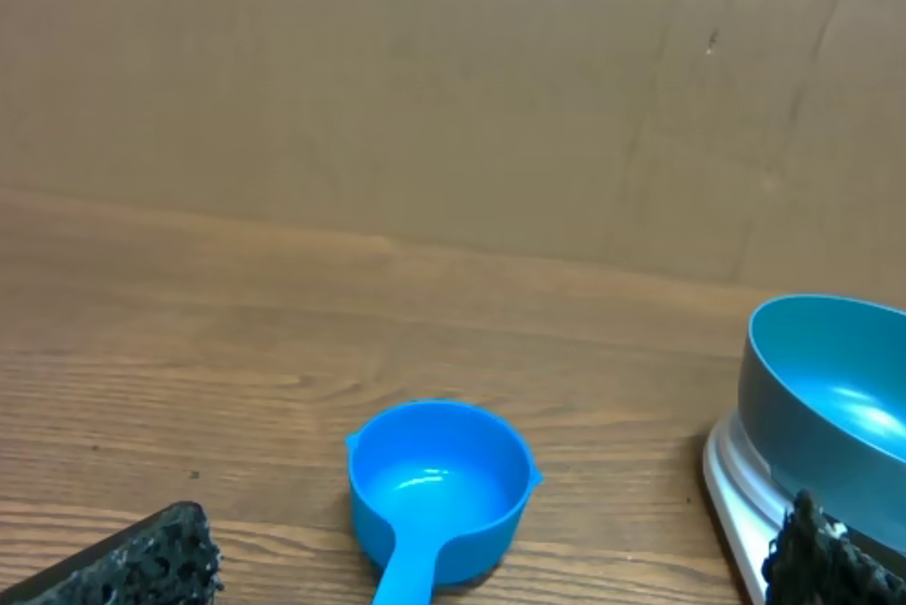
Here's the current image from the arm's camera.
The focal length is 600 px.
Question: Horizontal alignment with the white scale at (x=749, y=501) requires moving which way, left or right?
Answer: Right.

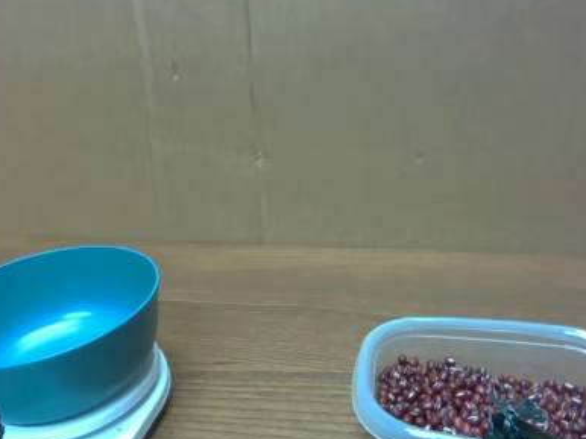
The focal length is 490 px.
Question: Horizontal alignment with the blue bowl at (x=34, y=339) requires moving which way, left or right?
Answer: Left.

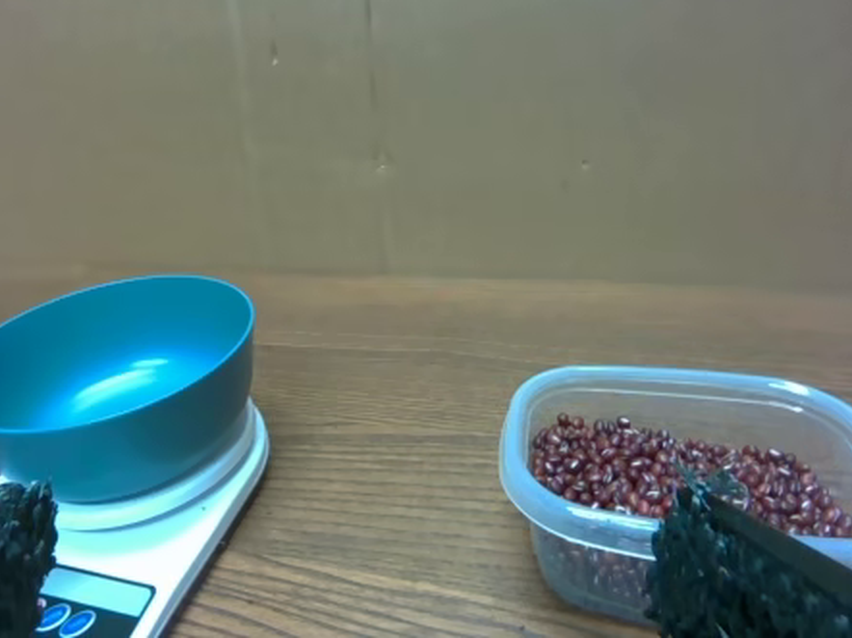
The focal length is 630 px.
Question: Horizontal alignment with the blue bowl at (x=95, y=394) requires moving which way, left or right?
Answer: Left.

